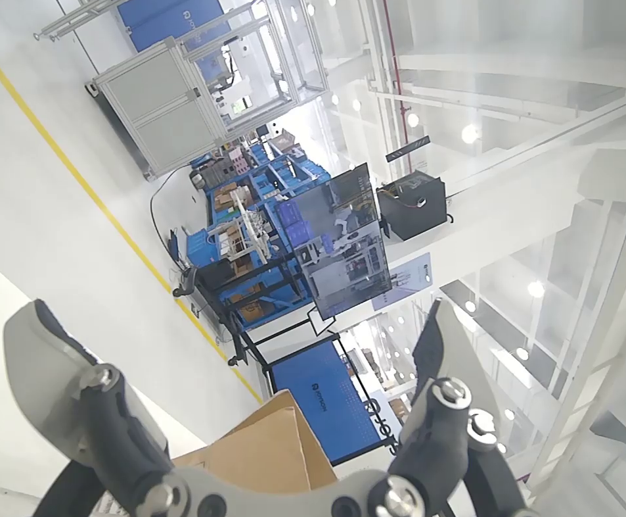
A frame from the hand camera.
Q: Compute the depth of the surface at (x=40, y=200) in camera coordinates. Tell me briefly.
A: I'd say 140 centimeters.
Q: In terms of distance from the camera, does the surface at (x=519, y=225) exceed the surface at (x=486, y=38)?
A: Nope
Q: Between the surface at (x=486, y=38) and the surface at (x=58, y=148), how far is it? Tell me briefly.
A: The distance is about 1014 centimeters.
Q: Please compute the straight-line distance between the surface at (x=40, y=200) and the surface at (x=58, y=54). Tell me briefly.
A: Roughly 178 centimeters.
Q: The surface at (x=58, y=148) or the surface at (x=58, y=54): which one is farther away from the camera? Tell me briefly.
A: Looks like the surface at (x=58, y=54).
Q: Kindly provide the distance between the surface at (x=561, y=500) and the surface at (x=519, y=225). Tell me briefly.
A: 1057 centimeters
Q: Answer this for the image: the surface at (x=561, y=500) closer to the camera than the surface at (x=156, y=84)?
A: Nope
